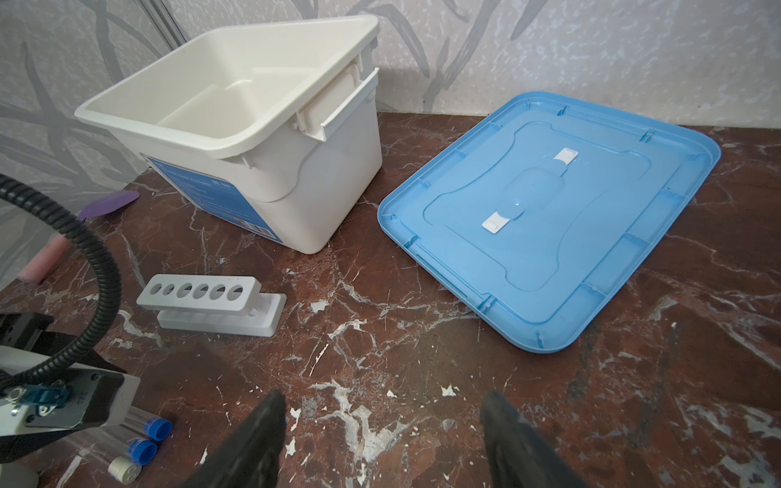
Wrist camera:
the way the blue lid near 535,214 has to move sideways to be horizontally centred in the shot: left.
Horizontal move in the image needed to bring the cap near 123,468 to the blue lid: right.
